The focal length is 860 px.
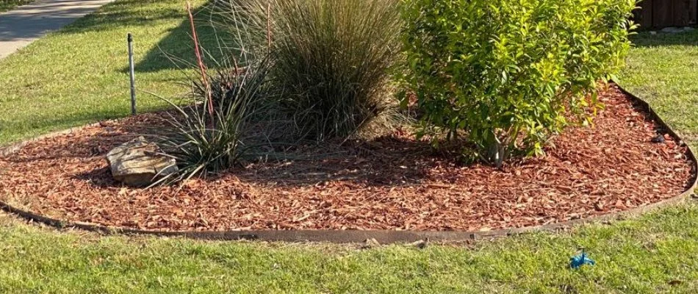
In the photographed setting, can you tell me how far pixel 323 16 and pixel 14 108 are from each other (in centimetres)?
460

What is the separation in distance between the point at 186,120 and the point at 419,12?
194cm

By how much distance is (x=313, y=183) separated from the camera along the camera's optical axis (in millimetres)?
6176

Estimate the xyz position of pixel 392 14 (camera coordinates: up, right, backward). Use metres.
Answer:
(1.06, 0.35, -6.92)

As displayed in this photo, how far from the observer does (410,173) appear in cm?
628

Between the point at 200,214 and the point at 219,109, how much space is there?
162 cm

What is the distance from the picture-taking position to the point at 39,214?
573 centimetres

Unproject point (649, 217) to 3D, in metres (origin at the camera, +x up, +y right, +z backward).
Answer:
(-0.44, 1.87, -5.36)

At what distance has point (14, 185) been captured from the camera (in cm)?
636

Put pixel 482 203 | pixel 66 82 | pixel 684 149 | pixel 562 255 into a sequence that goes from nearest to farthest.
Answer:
pixel 562 255 → pixel 482 203 → pixel 684 149 → pixel 66 82

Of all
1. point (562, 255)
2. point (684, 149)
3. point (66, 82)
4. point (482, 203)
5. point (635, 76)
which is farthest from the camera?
point (66, 82)

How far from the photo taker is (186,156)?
6465 mm

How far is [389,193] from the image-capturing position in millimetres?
5891

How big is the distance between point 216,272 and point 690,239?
8.92ft

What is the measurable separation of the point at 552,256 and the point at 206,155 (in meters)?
2.80

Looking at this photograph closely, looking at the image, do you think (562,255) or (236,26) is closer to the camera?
(562,255)

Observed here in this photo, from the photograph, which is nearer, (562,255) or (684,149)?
(562,255)

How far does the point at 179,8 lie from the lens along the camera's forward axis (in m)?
20.6

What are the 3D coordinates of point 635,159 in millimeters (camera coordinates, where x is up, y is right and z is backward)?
(-91, 2150, -6477)

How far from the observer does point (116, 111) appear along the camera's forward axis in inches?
353

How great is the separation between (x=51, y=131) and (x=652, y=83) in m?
6.08

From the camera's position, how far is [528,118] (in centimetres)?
585
